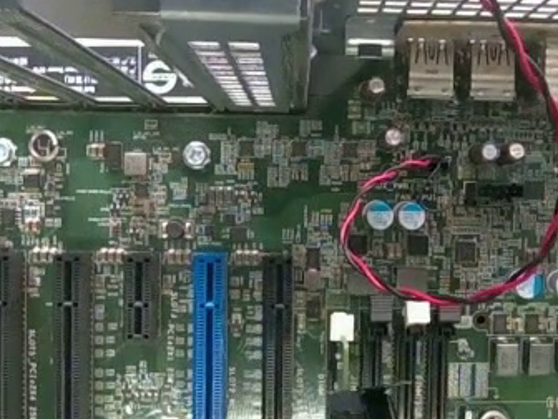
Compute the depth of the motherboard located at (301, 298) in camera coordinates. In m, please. 0.202
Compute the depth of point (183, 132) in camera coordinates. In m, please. 0.203
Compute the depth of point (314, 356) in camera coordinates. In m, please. 0.202
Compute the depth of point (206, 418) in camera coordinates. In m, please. 0.198
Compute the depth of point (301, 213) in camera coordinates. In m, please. 0.202
